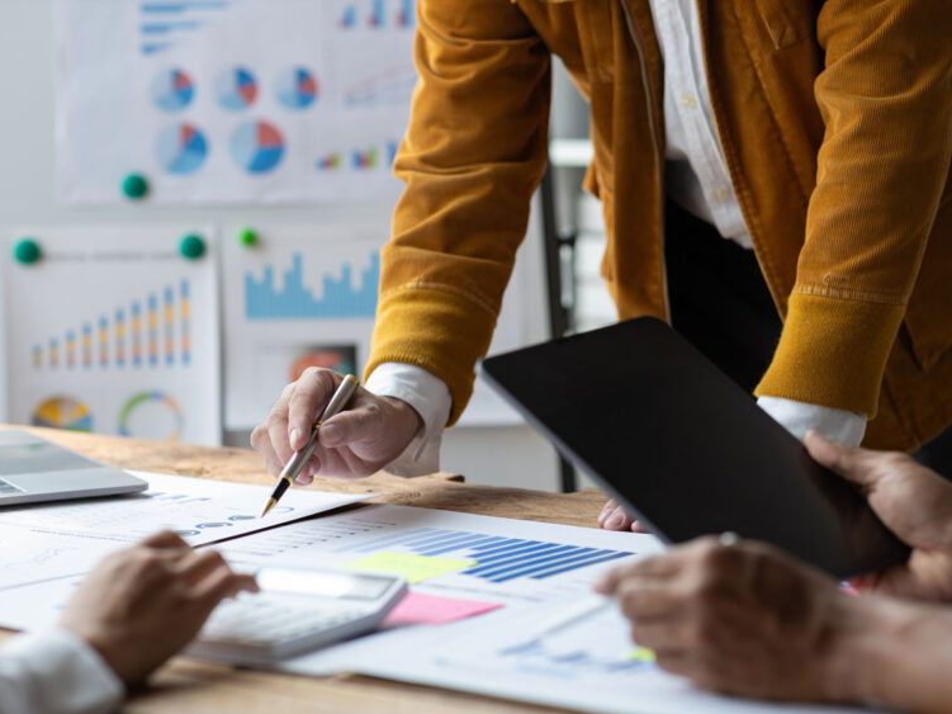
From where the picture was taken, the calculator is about 992 mm away.
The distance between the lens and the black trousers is 1510 mm.
